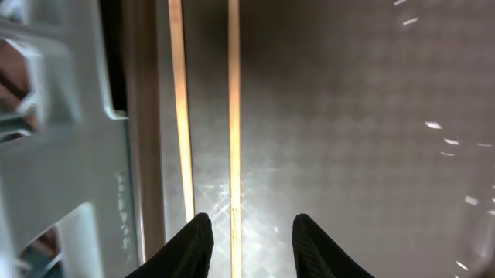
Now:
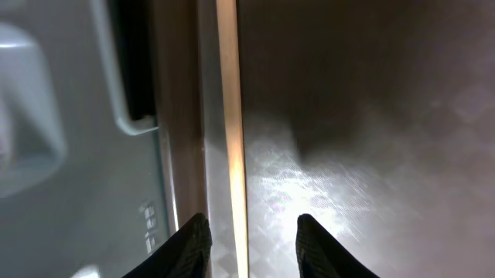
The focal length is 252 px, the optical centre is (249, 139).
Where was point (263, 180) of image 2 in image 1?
[204, 156]
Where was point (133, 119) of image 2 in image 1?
[115, 109]
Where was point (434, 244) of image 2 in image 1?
[314, 190]
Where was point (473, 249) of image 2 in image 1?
[335, 190]
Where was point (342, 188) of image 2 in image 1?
[256, 158]
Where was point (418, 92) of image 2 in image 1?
[293, 94]
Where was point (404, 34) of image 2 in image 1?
[282, 61]
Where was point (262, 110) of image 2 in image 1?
[202, 106]
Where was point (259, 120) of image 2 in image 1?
[200, 114]
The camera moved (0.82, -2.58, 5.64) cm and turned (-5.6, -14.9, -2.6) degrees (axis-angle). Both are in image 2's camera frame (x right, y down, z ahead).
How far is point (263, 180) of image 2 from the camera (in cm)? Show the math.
In image 1: (204, 156)
Lens distortion: small
Corrected for the turn = (204, 156) rotated by (5.6, 14.9, 2.6) degrees = (270, 131)
Disparity in y = 131 - 180 = -49 px
Pixels from centre = 131 - 139 = -8 px
Depth = (focal length * move down - pixels from centre * move ahead) / disparity = (252 * (-2.58) - (-8) * 5.64) / (-49) = (-650.16 - (-45.12)) / (-49) = -605.04 / (-49) = 12.3 cm
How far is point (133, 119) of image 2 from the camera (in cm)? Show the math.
In image 1: (115, 109)
Lens distortion: small
Corrected for the turn = (115, 109) rotated by (5.6, 14.9, 2.6) degrees = (191, 83)
Disparity in x = 191 - 133 = 58 px
Pixels from centre = 191 - 249 = -58 px
Depth = (focal length * move right - pixels from centre * move ahead) / disparity = (252 * 0.82 - (-58) * 5.64) / 58 = (206.64 - (-327.12)) / 58 = 533.76 / 58 = 9.2 cm
